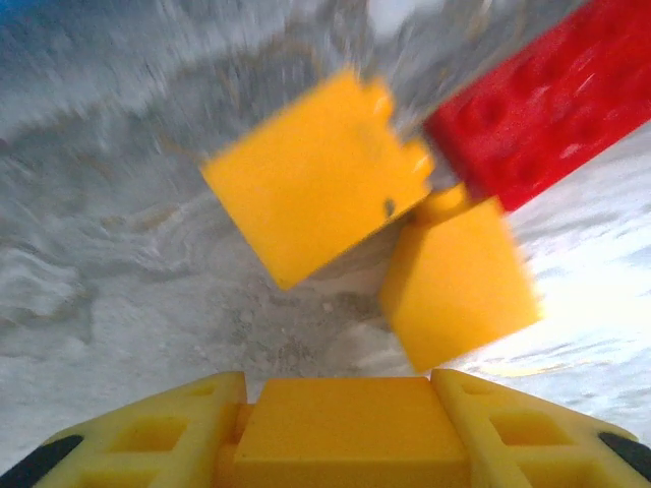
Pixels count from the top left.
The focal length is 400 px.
1. In photo terms, if a rope tied to the long red lego located at (559,102) is pulled rightwards, does the long red lego located at (559,102) move away from the centre or toward the centre?
A) toward the centre
B) away from the centre
B
2. Suppose the long red lego located at (559,102) and the yellow lego located at (323,173) swapped positions. From the camera's view, which side of the yellow lego located at (323,173) would the long red lego located at (559,102) sit on, right or left?
A) right
B) left
B
